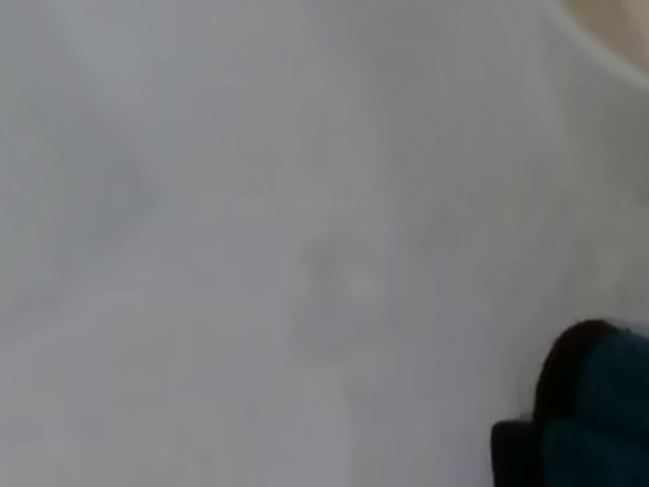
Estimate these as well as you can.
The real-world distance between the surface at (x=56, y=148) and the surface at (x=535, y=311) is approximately 95 millimetres.
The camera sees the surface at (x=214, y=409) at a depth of 225 millimetres.
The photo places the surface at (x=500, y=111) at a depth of 230 millimetres.
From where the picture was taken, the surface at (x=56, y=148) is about 238 millimetres away.
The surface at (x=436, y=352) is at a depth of 222 millimetres.
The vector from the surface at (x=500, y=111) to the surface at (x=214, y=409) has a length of 75 millimetres.
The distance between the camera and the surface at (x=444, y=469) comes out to 218 millimetres.
